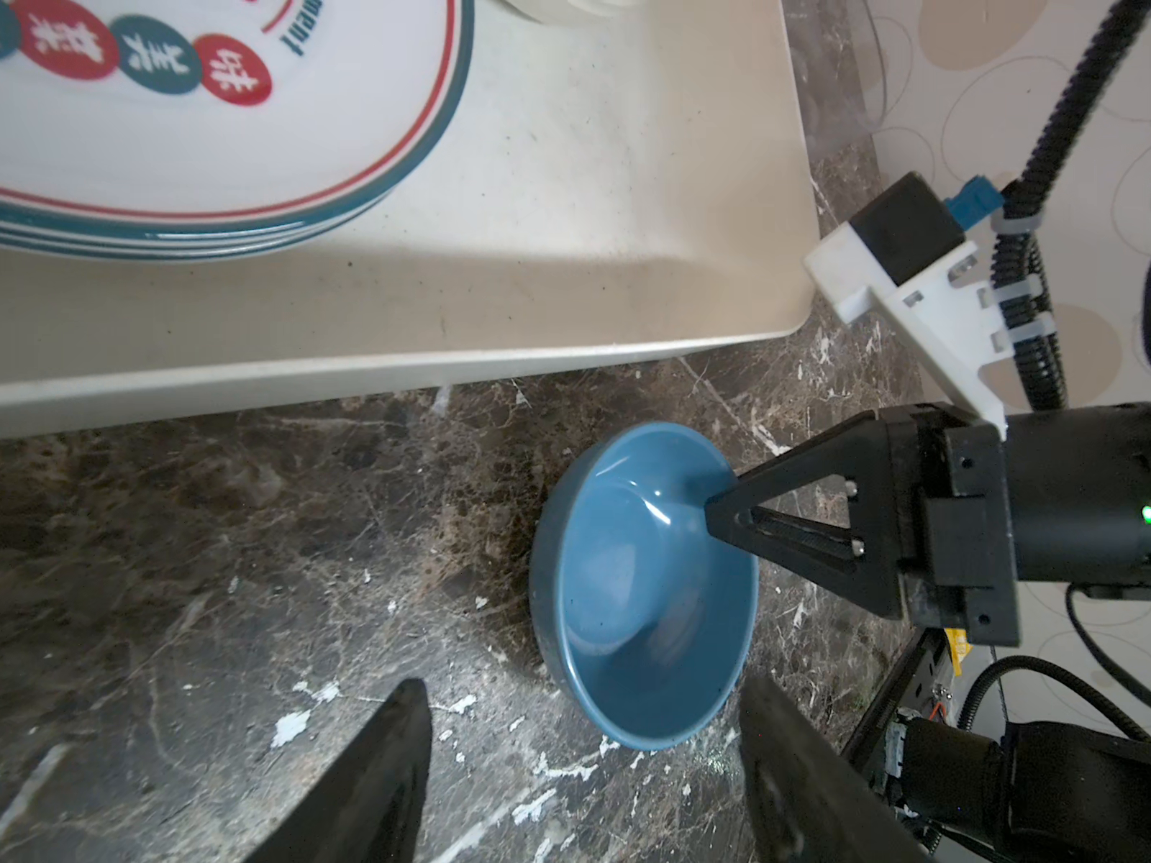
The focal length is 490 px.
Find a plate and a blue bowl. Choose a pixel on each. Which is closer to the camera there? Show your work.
Plate: at (142, 121), depth ≈ 12.0 cm
Blue bowl: at (641, 591), depth ≈ 23.1 cm
Compare the depths: 12.0 < 23.1
Closer to the camera: plate
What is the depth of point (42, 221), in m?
0.095
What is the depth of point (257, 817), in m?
0.139
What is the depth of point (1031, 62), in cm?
45.6
